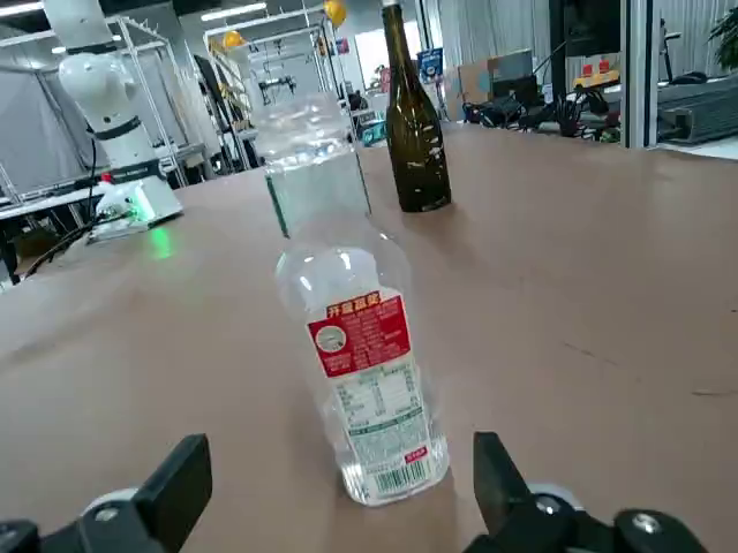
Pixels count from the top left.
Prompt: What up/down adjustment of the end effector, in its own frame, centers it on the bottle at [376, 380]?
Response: 0.6 centimetres up in the tool frame.

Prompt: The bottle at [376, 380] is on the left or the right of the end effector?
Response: I'd say right.

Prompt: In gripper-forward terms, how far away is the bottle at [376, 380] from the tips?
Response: 3.9 centimetres or so.

